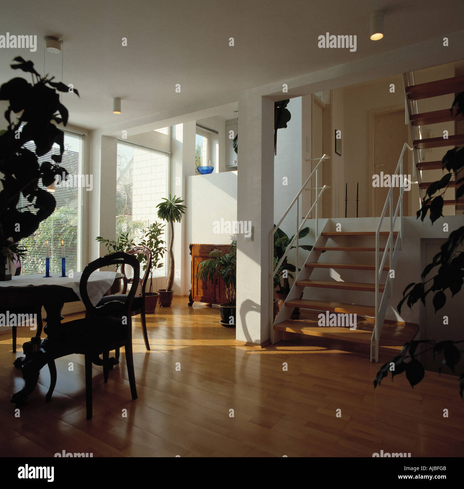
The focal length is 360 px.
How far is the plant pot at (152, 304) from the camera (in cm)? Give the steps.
Endpoints: (151, 292), (151, 313)
True size ≈ 30.8 cm
Size in pixels = 313 - 292 = 21 px
Depth = focal length × true size / size in pixels = 360 × 30.8 / 21 = 528.0 cm
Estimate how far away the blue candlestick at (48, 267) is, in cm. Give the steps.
Endpoints: (48, 256), (48, 277)
True size ≈ 18.7 cm
Size in pixels = 277 - 256 = 21 px
Depth = focal length × true size / size in pixels = 360 × 18.7 / 21 = 320.6 cm
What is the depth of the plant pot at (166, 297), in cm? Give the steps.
Endpoints: (165, 289), (165, 307)
True size ≈ 28.3 cm
Size in pixels = 307 - 289 = 18 px
Depth = focal length × true size / size in pixels = 360 × 28.3 / 18 = 566.0 cm
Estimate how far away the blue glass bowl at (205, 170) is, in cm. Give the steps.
Endpoints: (196, 169), (213, 169)
True size ≈ 31.7 cm
Size in pixels = 213 - 196 = 17 px
Depth = focal length × true size / size in pixels = 360 × 31.7 / 17 = 671.3 cm
